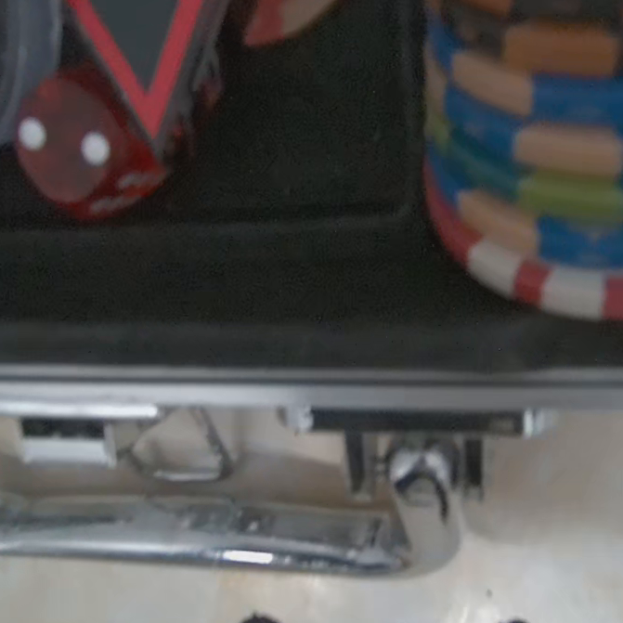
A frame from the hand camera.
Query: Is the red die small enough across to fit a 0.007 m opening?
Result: No.
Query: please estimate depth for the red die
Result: Maybe 0.088 m.
